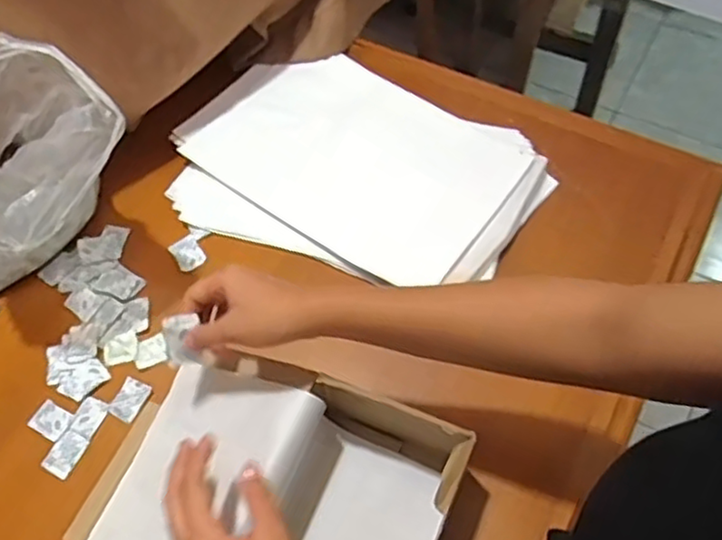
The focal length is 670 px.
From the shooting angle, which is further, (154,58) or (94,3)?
(154,58)

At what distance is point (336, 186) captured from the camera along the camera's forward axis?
2.475 feet

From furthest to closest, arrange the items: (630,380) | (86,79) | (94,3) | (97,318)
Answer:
(97,318) → (94,3) → (86,79) → (630,380)

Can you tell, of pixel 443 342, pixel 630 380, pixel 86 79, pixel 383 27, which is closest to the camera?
pixel 630 380

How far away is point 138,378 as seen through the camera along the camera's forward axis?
2.149 ft

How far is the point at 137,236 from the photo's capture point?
0.74 meters

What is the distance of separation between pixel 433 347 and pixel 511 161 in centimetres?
34.6

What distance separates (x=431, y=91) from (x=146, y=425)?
0.51 m

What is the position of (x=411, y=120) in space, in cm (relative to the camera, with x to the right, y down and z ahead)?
(5.9, -17.6, 79.2)

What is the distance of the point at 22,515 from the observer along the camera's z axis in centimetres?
59.9

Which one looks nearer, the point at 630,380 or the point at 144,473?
the point at 630,380

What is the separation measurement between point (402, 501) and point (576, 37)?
54.71 inches

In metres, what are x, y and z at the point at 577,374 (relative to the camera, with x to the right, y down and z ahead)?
(0.139, 0.068, 0.432)

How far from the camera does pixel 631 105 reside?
182.1 cm

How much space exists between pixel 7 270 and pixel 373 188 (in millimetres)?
397

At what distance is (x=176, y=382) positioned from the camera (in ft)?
1.93

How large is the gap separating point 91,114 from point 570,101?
158.5 cm

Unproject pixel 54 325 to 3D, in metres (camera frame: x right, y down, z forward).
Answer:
(-0.317, 0.058, 0.696)

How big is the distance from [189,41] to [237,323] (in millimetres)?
345

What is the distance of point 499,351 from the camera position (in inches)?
17.65

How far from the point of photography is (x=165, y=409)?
57.8cm

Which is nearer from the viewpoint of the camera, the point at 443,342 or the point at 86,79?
the point at 443,342

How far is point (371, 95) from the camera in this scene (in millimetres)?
809
